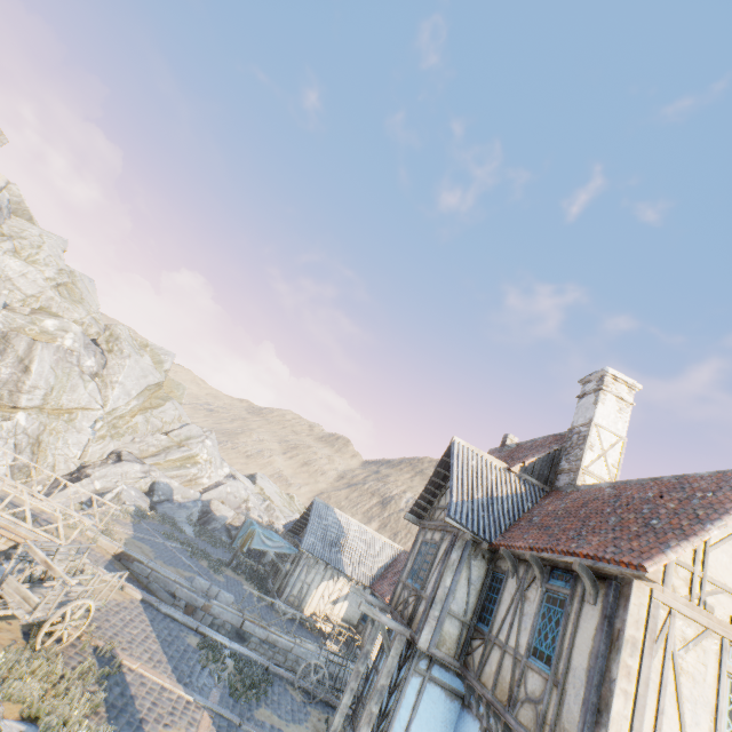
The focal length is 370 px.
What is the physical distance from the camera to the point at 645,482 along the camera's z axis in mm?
9297

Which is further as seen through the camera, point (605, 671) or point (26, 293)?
point (26, 293)

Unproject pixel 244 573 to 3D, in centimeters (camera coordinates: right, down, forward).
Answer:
(-808, 1376, 2427)

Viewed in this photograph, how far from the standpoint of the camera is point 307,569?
890 inches

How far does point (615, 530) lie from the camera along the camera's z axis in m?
7.24

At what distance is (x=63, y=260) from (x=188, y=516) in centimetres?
2606

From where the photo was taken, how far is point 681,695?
5.48 meters

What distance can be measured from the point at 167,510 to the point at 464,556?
26142 mm

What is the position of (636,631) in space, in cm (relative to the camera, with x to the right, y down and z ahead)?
(425, 417, 575)

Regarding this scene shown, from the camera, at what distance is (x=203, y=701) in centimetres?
979

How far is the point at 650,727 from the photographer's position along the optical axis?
17.4ft

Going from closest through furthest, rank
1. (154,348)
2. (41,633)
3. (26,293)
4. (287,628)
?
1. (41,633)
2. (287,628)
3. (26,293)
4. (154,348)

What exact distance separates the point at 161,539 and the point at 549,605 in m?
22.4

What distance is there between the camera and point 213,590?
17.0m

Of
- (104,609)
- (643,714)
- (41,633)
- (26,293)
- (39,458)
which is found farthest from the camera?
(26,293)

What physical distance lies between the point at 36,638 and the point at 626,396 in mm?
18350

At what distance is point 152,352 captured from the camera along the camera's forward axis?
3912 centimetres

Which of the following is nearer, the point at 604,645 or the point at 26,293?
the point at 604,645

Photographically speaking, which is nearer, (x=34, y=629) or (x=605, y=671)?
(x=605, y=671)

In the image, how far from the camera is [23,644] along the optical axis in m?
8.36

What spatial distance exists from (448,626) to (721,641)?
18.1 feet

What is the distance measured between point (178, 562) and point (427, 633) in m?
16.2

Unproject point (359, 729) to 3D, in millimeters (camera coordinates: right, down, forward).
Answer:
(-154, 8906, 8977)
